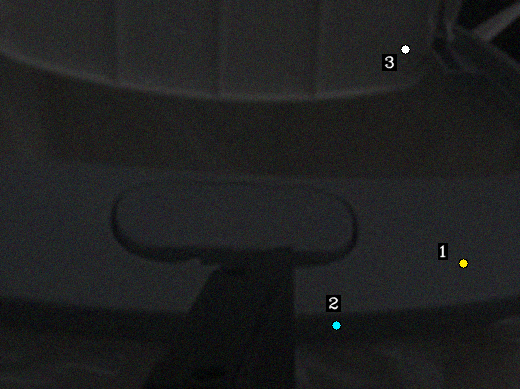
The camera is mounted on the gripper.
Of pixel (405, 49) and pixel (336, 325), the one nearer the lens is pixel (336, 325).
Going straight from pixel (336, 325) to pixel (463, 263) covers 2.8 cm.
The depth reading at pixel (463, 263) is 13.6 cm.
